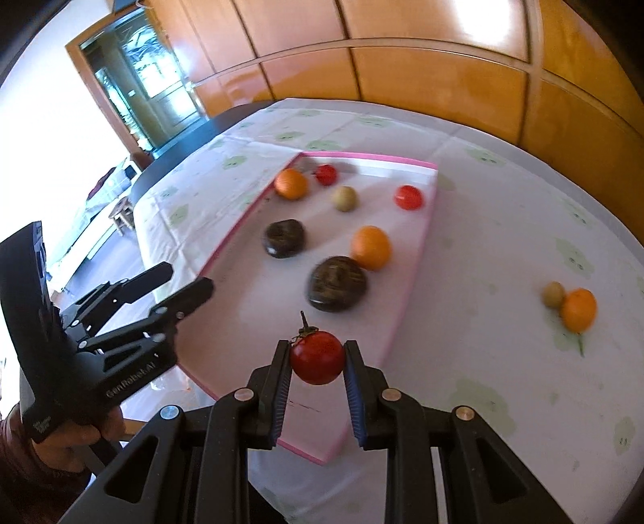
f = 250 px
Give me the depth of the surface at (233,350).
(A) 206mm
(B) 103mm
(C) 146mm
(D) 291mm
(A)

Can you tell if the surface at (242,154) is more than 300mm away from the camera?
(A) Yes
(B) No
(A)

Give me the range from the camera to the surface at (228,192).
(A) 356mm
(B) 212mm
(A)

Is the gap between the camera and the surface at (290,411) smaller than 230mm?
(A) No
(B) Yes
(B)

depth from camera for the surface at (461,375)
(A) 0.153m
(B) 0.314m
(A)

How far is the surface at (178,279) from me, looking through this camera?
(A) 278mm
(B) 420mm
(A)

